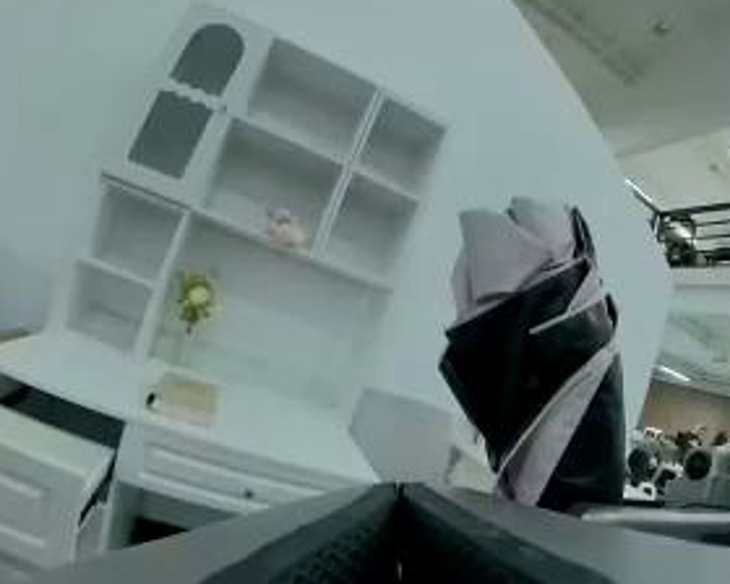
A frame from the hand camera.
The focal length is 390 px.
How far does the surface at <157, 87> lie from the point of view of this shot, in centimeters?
about 113.5 cm

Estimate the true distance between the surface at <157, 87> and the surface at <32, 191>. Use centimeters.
about 66.3 cm

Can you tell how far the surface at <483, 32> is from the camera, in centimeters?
about 175.9 cm

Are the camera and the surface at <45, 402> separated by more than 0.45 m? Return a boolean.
true

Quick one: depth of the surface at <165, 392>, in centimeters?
about 93.4 cm

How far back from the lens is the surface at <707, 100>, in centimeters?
about 343.0 cm

